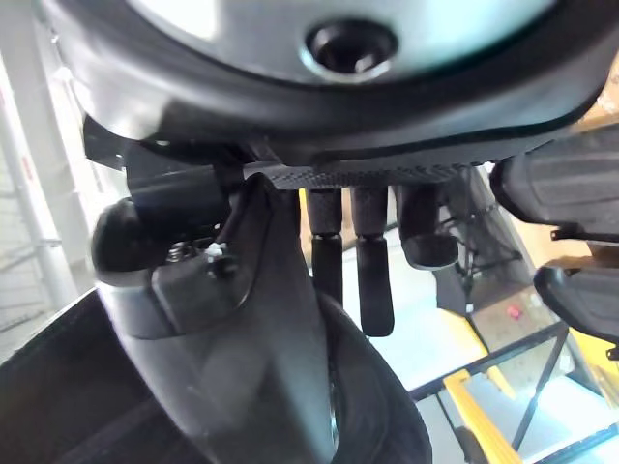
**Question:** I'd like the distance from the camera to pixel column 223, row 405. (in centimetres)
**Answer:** 6.8

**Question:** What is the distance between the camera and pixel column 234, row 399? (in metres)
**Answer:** 0.068

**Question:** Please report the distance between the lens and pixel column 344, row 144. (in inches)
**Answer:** 2.5

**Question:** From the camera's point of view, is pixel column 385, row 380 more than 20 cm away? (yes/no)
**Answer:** no

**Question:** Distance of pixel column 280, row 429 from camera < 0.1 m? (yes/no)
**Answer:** yes

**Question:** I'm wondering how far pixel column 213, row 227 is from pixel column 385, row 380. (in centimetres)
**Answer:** 7.6

